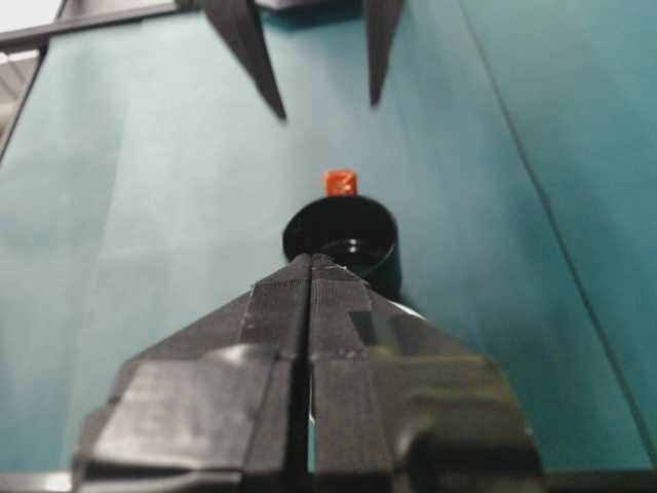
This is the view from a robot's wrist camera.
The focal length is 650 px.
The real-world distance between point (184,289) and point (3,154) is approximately 287mm.
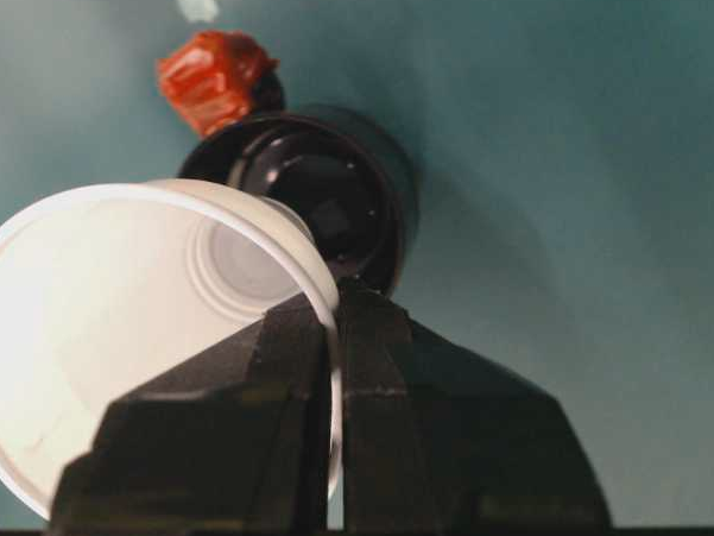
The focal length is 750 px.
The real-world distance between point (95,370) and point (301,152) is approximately 118mm.
